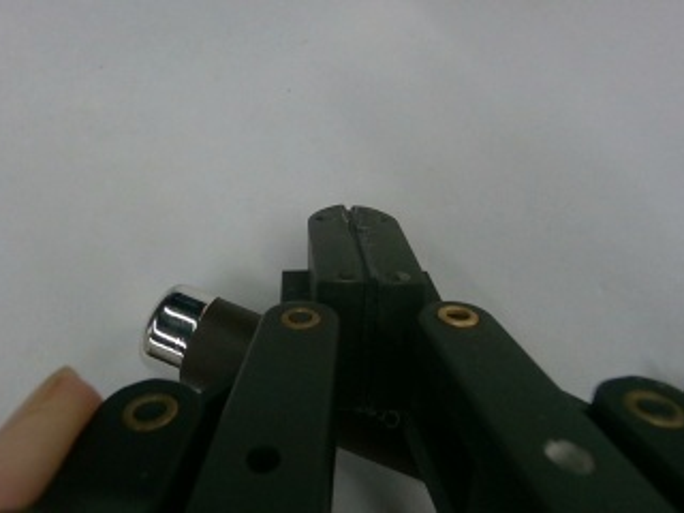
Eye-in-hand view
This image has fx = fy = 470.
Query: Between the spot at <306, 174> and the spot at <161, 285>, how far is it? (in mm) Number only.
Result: 48
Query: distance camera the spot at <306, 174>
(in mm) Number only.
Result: 126
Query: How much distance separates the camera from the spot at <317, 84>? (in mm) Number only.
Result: 135
